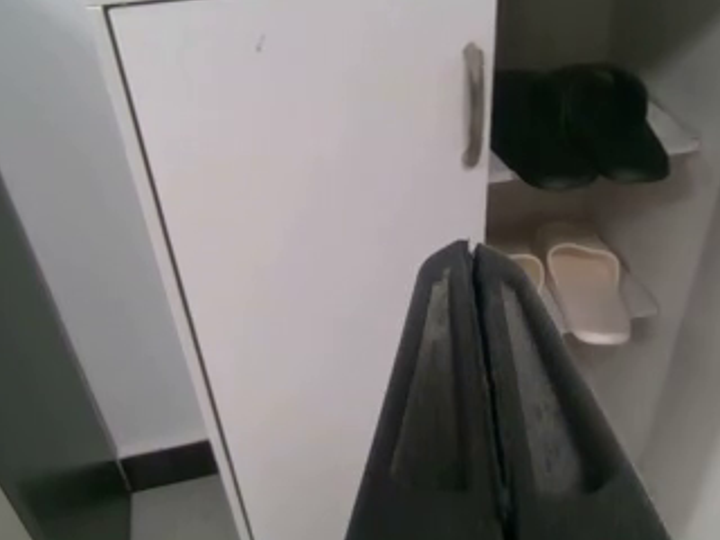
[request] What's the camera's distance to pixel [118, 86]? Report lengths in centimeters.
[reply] 43.5 centimeters.
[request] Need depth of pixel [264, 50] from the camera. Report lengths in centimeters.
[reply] 44.1 centimeters.
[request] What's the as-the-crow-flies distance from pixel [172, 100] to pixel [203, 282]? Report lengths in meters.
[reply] 0.136 meters.
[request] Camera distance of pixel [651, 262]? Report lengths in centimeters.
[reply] 74.7 centimeters.
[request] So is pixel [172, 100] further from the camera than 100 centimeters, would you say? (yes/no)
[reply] No.
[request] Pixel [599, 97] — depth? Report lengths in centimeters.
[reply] 65.9 centimeters.
